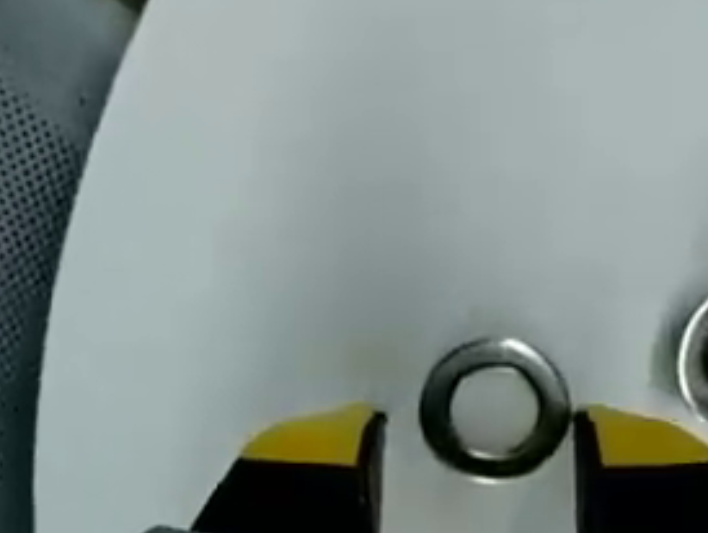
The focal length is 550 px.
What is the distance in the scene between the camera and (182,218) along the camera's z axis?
0.154 meters

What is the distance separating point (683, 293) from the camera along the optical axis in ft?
0.402

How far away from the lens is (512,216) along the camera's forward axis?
0.134 meters

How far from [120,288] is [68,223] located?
4.7 cm

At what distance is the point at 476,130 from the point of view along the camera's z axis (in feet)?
0.456

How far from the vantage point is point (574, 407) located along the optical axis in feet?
0.411

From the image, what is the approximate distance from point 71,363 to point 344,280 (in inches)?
3.72

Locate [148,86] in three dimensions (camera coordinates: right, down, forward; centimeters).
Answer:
(-6.9, -5.5, 16.4)

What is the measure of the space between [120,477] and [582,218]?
15.3 centimetres

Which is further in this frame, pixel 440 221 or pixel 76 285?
pixel 76 285

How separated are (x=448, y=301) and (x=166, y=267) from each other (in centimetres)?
8.0

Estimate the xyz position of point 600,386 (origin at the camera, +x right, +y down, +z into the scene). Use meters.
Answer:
(0.060, 0.032, 0.124)

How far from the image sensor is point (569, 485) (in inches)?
4.85

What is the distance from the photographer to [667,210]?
0.126 m

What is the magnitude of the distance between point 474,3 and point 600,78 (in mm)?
44

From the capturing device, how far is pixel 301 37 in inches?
6.06

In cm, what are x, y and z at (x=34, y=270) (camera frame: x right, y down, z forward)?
(-11.7, 0.6, 17.6)

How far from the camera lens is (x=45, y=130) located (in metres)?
0.163

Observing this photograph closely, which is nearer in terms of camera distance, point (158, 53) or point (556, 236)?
point (556, 236)

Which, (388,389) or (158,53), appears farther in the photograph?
(158,53)

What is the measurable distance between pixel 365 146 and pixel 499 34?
50 mm
